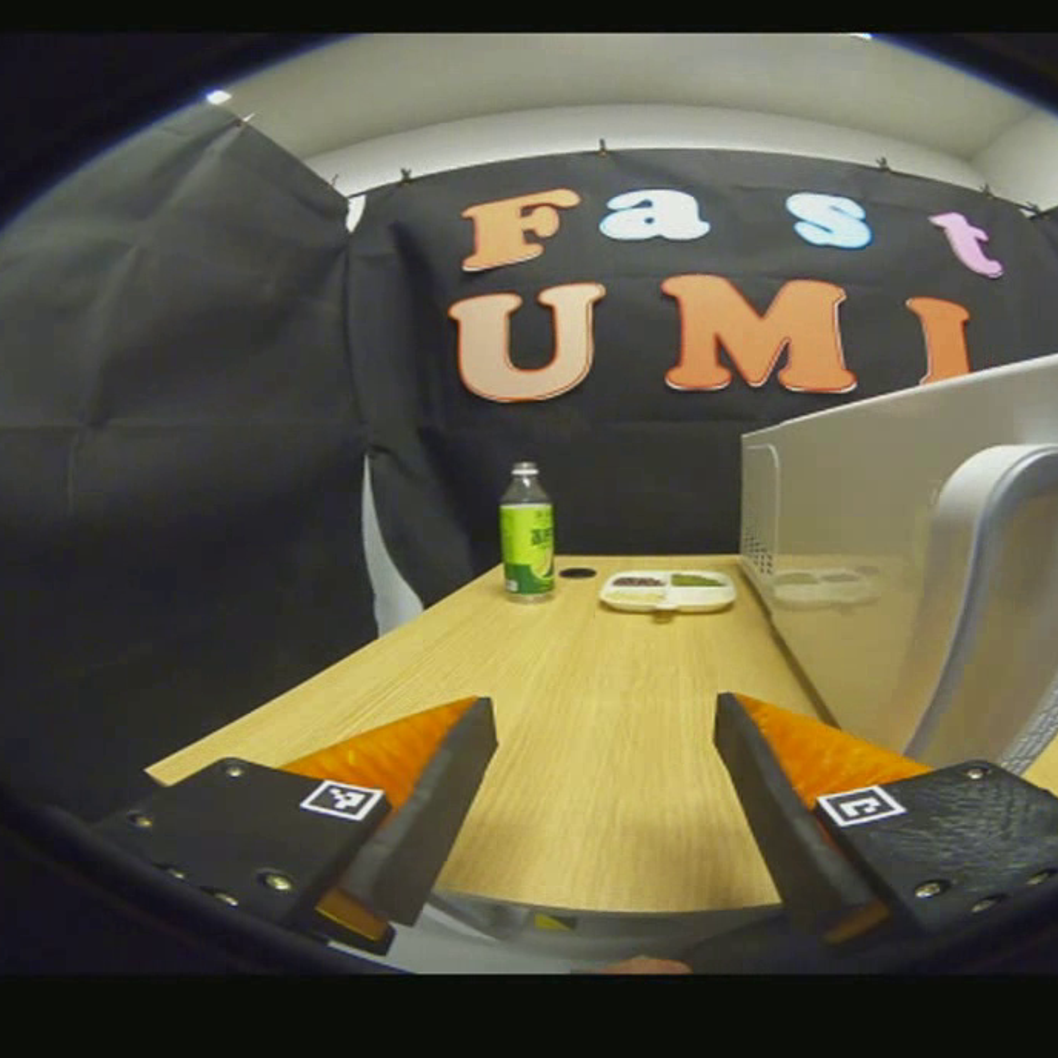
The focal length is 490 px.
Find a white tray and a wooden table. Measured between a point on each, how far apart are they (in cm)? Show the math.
White tray: at (668, 591), depth ≈ 58.7 cm
Wooden table: at (595, 751), depth ≈ 26.7 cm
Offset in the image plane ≈ 10.5 cm
Depth offset = 58.7 − 26.7 = 32.0 cm
Distance = √(offset in the image plane² + depth offset²) = √(10.5² + 32.0²) = 33.7 cm
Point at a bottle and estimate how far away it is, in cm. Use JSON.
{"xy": [526, 531], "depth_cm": 58.8}
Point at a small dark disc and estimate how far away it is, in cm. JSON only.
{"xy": [577, 574], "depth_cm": 75.4}
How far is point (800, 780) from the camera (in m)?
0.089
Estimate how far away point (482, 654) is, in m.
0.428
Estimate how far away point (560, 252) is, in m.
0.911
